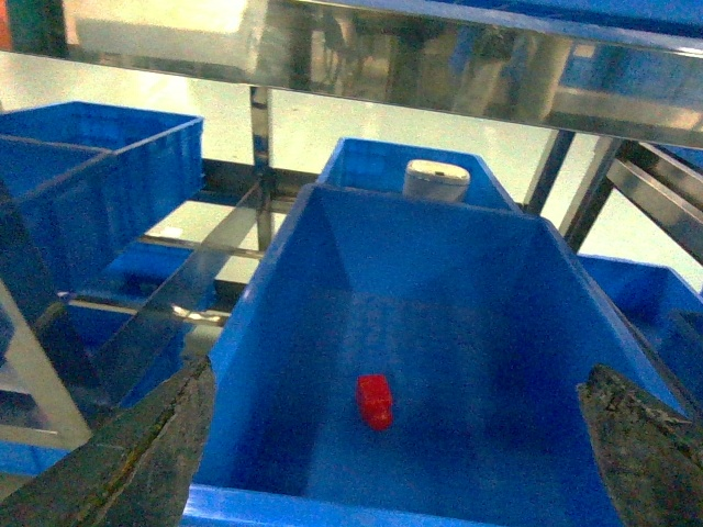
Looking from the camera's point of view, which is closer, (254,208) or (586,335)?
(586,335)

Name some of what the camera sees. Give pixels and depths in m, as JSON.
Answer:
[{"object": "small red block", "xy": [374, 401], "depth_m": 0.478}]

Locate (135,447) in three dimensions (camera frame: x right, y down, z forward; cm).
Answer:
(-3.6, 2.8, 6.9)

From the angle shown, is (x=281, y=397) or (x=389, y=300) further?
(x=389, y=300)

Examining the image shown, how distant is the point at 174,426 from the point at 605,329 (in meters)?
0.423

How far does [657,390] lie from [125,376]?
21.42 inches

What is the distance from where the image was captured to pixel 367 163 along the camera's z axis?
1.016 m

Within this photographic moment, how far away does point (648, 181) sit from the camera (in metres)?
0.791

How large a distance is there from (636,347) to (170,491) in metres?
0.413

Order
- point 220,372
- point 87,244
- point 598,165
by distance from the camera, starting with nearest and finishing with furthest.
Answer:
point 220,372, point 87,244, point 598,165

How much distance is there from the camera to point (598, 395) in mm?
94

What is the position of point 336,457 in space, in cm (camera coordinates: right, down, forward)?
(-2.5, 19.5, 46.0)

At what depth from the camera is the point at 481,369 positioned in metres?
0.590

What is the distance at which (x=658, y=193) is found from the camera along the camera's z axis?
76.1cm

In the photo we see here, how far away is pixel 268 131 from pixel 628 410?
984mm

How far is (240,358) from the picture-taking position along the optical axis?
1.146 feet

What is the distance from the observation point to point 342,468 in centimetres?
45.1

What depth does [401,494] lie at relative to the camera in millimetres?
433
